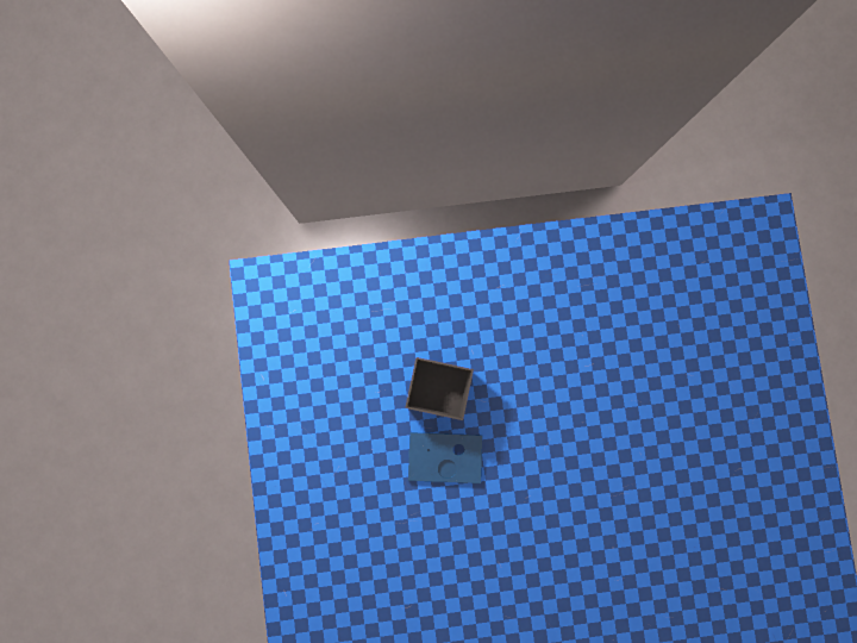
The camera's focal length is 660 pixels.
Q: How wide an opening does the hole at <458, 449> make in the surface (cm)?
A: 2 cm
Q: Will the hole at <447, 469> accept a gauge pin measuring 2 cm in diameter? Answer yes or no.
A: Yes
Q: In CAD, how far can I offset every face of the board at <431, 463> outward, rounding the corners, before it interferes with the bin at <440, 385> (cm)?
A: 3 cm
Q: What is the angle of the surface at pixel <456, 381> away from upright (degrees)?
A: 90°
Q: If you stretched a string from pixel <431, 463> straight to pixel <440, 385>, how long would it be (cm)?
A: 13 cm
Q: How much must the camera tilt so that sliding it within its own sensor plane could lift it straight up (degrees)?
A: 85°
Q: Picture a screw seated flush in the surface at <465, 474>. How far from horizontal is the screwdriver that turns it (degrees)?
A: 90°
